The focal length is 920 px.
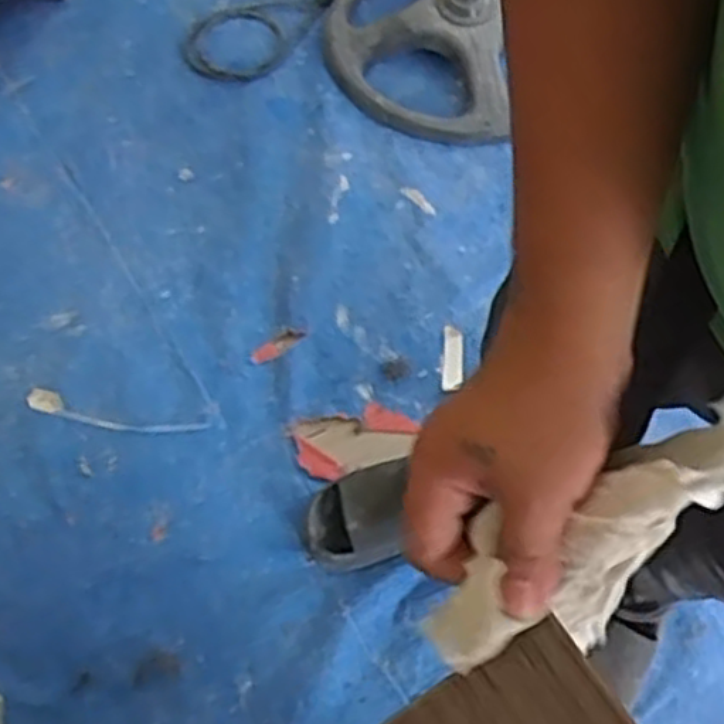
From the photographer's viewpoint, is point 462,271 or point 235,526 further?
point 462,271

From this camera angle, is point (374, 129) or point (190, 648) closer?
point (190, 648)

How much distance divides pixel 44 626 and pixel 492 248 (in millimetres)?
839

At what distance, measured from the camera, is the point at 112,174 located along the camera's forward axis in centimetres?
152.1

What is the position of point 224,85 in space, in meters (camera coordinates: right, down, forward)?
(-0.247, -0.496, 1.606)

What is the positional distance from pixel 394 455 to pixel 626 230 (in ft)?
2.98

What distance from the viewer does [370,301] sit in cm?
139.4

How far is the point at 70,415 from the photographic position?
129.8 cm

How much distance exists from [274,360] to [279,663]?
41.4cm

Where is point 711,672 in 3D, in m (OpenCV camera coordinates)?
(0.407, 0.359, 1.123)

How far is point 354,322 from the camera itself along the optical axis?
1.37 metres

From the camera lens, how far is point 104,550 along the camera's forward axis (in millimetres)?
1223

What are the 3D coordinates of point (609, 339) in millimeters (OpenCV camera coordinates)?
(97, -9, 365)

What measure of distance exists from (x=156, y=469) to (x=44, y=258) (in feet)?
1.37

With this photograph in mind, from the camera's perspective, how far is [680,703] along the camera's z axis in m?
1.11

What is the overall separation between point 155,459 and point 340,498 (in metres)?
0.27

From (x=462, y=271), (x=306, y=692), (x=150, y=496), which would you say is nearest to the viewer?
(x=306, y=692)

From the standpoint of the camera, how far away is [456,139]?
1540 millimetres

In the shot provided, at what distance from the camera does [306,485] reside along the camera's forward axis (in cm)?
124.6

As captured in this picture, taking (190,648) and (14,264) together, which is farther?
(14,264)

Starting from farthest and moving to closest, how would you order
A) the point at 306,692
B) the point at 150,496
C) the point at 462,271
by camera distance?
the point at 462,271
the point at 150,496
the point at 306,692

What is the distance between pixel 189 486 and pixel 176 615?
0.548ft

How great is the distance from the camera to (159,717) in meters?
1.12
